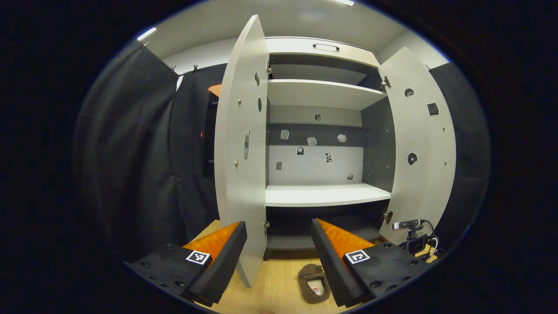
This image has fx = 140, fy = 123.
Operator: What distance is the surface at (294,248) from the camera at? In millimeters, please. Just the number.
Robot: 435
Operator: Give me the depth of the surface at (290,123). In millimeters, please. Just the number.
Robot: 746
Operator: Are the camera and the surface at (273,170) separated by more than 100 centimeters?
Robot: No.
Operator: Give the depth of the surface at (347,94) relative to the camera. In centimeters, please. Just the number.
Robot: 53.7
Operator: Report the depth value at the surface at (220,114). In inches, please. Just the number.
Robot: 6.4
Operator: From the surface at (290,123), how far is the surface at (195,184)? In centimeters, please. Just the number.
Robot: 90.0
